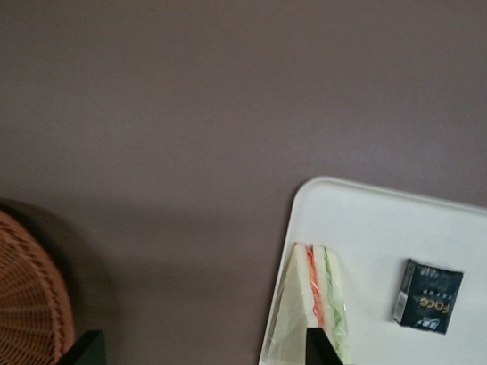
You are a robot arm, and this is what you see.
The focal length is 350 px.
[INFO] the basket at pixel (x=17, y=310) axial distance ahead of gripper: 22.1 centimetres
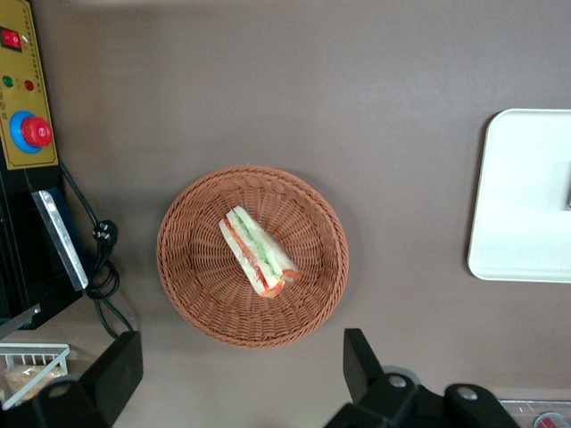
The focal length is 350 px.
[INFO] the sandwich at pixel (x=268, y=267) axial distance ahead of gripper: 29.3 centimetres
